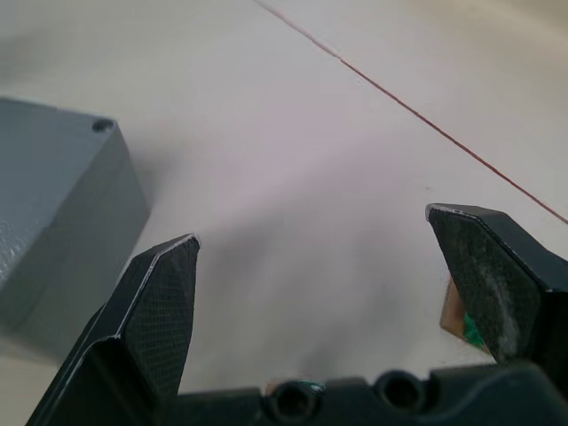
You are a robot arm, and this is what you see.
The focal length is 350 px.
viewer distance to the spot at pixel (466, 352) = 145 millimeters
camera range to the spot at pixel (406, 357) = 139 millimeters
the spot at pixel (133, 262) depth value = 79 millimeters
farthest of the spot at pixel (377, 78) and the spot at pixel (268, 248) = the spot at pixel (377, 78)
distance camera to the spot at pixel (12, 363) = 112 millimeters
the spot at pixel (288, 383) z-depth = 60 millimeters
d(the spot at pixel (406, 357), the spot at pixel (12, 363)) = 142 millimeters
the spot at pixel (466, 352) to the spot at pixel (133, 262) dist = 138 millimeters
